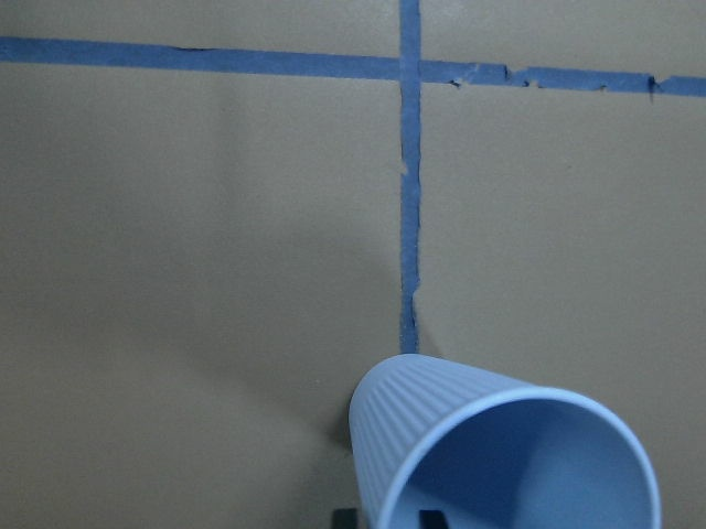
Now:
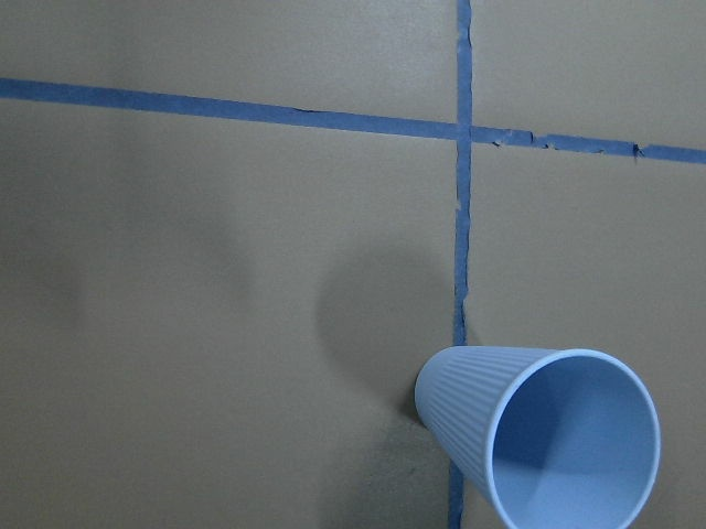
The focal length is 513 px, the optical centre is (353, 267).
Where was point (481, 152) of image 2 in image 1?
[435, 96]
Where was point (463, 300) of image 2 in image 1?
[413, 294]
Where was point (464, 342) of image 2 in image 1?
[416, 348]
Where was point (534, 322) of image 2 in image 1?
[511, 319]
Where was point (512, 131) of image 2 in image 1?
[478, 65]
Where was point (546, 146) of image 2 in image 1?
[526, 83]
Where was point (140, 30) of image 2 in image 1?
out of view
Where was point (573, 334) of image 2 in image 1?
[565, 333]
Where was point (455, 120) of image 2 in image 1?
[397, 54]
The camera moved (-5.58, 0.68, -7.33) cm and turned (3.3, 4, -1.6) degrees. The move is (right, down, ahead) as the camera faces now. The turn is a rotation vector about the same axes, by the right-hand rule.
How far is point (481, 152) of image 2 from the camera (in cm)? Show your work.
Same point in image 1: (435, 96)
Lens distortion: small
Without the rotation = (435, 96) rotated by (-3.3, -4, 1.6) degrees = (402, 131)
Shift in x = 402 - 481 = -79 px
Pixels from centre = 402 - 353 = 49 px
Depth = (focal length * move right - pixels from centre * move ahead) / shift = (513 * (-5.58) - 49 * (-7.33)) / (-79) = (-2862.54 - (-359.17)) / (-79) = -2503.37 / (-79) = 31.7 cm
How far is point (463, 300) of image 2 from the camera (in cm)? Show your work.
Same point in image 1: (413, 294)
Lens distortion: small
Without the rotation = (413, 294) rotated by (-3.3, -4, 1.6) degrees = (376, 325)
Shift in x = 376 - 463 = -87 px
Pixels from centre = 376 - 353 = 23 px
Depth = (focal length * move right - pixels from centre * move ahead) / shift = (513 * (-5.58) - 23 * (-7.33)) / (-87) = (-2862.54 - (-168.59)) / (-87) = -2693.95 / (-87) = 31.0 cm
